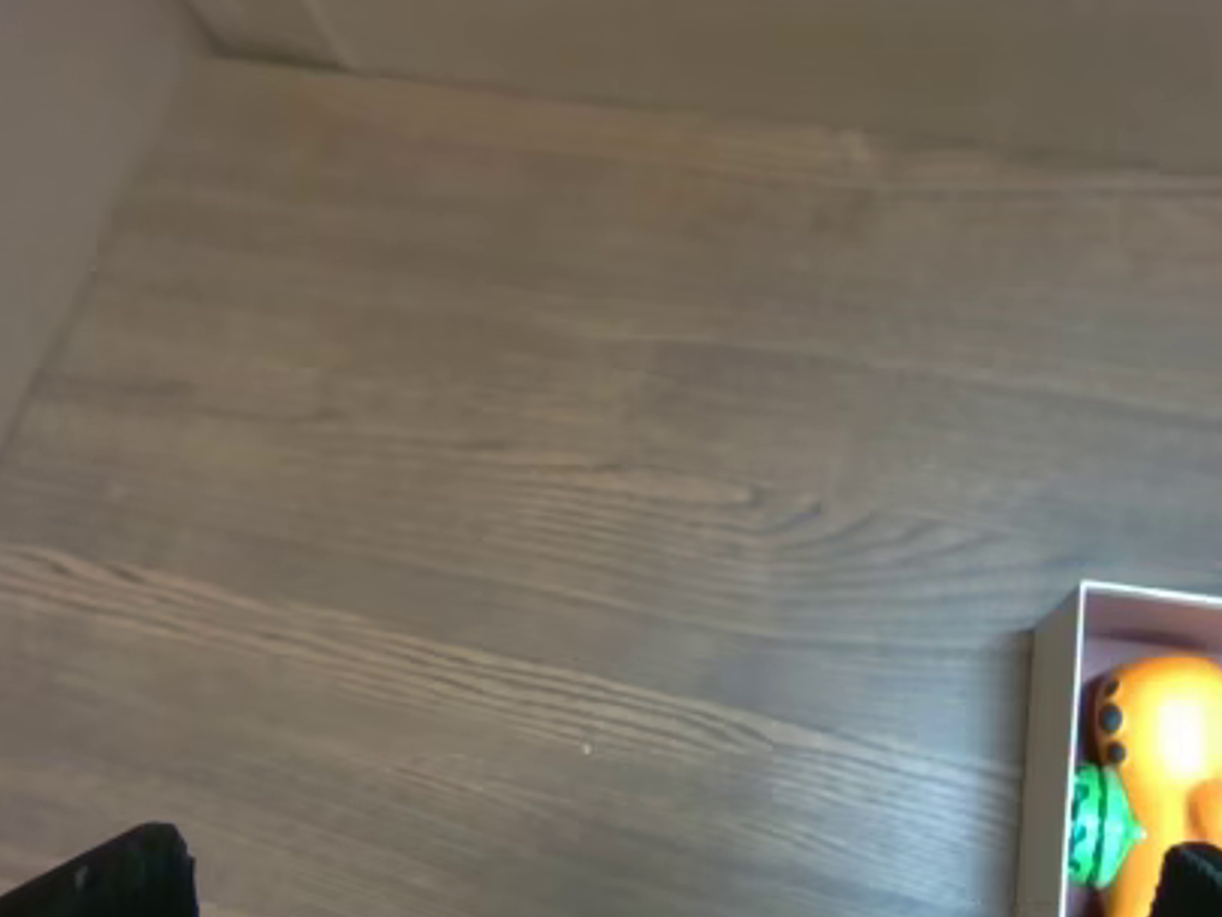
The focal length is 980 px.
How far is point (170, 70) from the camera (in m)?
0.695
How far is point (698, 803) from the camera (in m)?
0.501
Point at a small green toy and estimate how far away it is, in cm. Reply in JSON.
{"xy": [1108, 831], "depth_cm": 41.7}
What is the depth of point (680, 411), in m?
0.573
